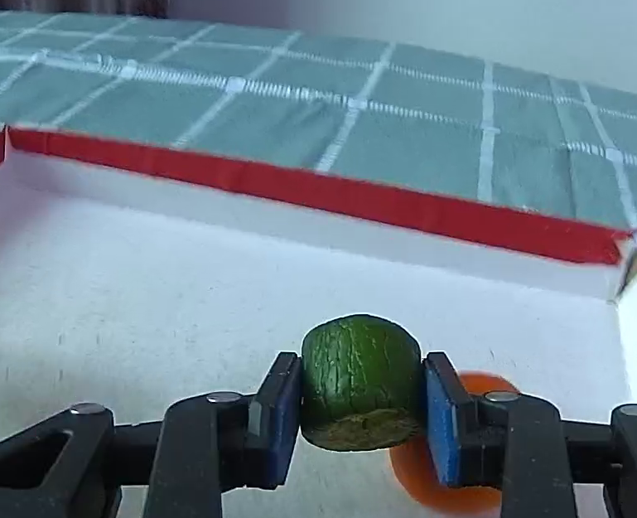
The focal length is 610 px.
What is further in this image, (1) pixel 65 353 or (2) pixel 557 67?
(2) pixel 557 67

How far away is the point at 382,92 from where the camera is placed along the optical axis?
450 mm

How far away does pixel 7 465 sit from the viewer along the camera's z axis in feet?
0.252

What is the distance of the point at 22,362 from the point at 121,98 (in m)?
0.255

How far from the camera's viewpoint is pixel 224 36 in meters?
0.549

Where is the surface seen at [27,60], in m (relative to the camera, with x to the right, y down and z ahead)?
(-0.250, -0.163, 0.467)

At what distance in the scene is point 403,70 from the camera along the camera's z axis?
49.3 centimetres

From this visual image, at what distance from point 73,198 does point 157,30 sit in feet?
1.051

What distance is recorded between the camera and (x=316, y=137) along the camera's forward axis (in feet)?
1.241

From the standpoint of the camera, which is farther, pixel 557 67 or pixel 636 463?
pixel 557 67

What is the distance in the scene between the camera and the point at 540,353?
230mm

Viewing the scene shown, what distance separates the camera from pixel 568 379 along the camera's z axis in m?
0.220

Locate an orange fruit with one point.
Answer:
[425,480]

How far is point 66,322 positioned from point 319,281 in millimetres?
105

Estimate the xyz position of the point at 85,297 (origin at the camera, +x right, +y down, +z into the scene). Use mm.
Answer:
(-95, 17, 242)

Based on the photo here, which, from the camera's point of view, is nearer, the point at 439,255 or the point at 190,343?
the point at 190,343

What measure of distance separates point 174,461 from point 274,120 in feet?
1.110

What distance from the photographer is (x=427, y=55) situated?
1.775ft
